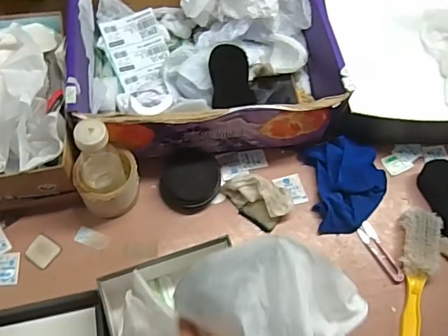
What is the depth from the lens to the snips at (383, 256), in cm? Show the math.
Edges: (361, 224), (400, 283)
Real span across the line of sight ≈ 10.6 cm
Span in the image = sqrt((400 - 361)^2 + (283 - 224)^2) = 71 px
Focal length ≈ 450 px
Distance from the camera = focal length * real span / span in the image = 450 * 10.6 / 71 = 67.2 cm
